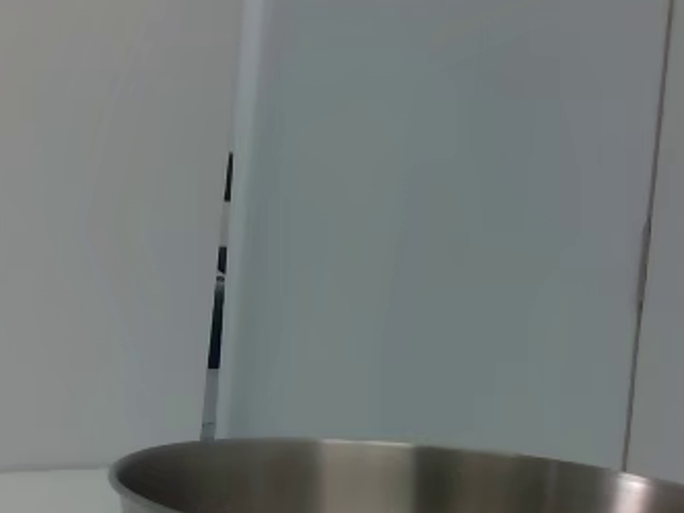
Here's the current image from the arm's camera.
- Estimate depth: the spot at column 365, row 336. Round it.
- Around 0.88 metres
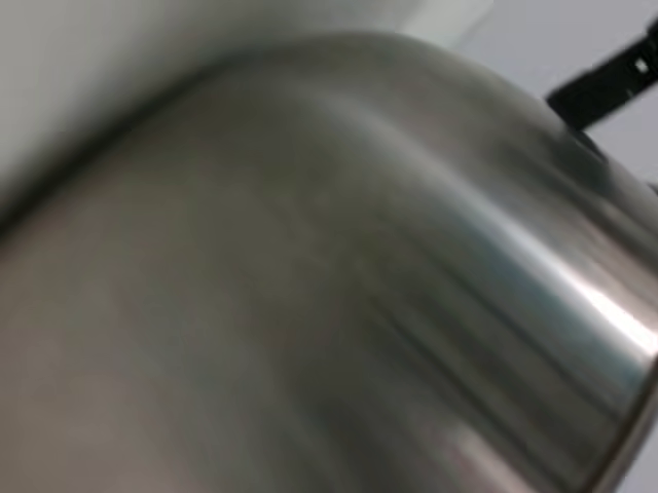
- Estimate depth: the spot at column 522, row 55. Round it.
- Around 0.67 metres
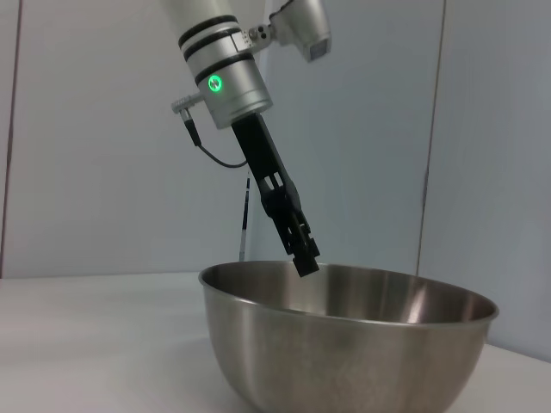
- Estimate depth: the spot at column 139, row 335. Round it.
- Around 0.55 metres
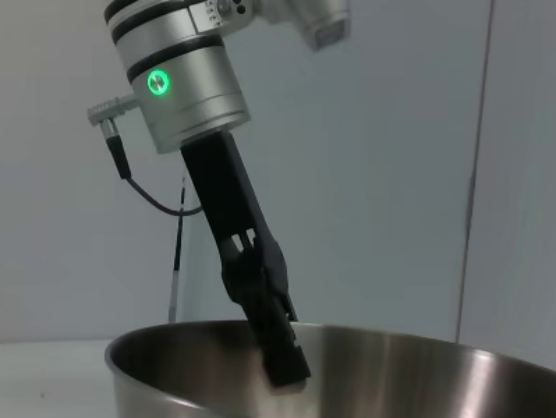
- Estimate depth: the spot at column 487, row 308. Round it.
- Around 0.71 metres
